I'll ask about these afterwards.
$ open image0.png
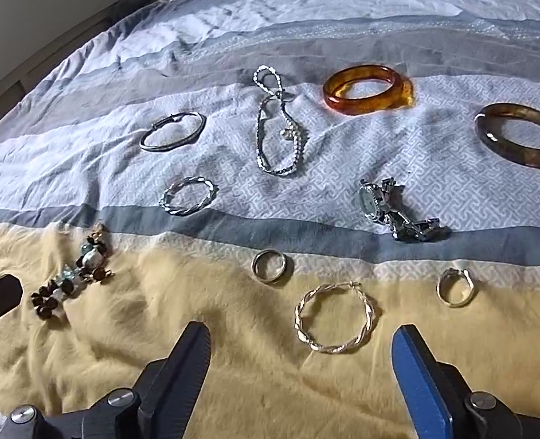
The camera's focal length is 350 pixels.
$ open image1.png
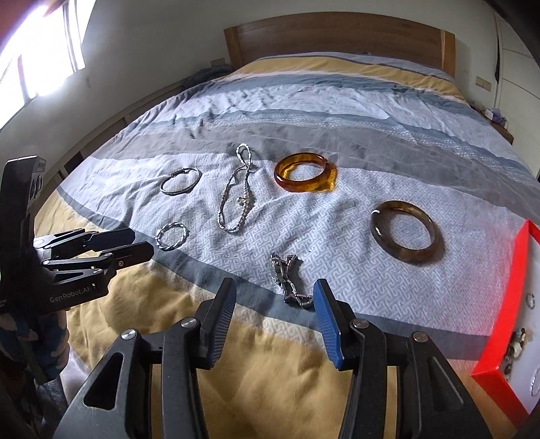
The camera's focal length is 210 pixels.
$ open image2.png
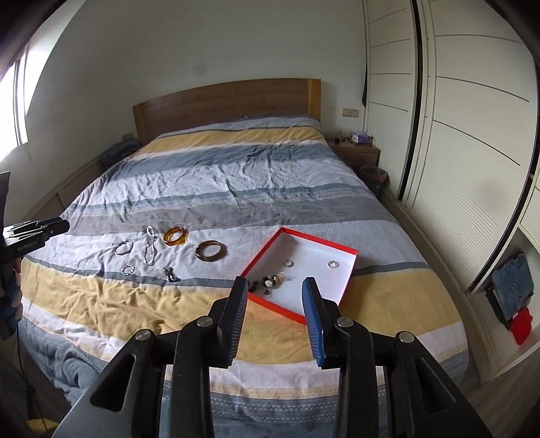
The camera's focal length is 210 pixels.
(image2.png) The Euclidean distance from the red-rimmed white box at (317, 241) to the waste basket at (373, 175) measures 1.359 metres.
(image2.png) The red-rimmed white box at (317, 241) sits 0.499 metres from the camera.
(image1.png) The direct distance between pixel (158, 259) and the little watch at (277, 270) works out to 0.130 metres.
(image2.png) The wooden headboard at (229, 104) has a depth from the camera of 1.609 metres.
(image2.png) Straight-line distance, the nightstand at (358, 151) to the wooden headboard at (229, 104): 1.217 metres.
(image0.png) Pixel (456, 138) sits 0.221 metres from the camera.
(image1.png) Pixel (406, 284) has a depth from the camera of 0.144 metres.
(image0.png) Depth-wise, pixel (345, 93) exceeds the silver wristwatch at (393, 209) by 0.111 metres.
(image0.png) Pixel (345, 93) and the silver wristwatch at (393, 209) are 0.158 metres apart.
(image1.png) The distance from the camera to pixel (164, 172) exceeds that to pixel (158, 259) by 0.128 metres.
